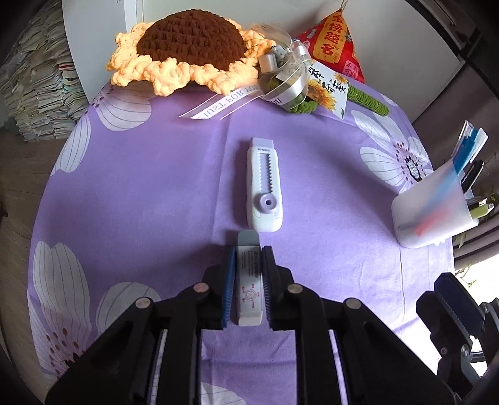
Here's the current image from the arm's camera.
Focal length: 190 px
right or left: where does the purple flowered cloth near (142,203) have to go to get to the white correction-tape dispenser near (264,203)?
Right
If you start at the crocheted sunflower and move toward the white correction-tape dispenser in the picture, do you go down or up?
Down
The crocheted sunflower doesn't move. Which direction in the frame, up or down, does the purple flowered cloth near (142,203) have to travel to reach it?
Up
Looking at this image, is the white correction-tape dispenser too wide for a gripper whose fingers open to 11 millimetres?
Yes
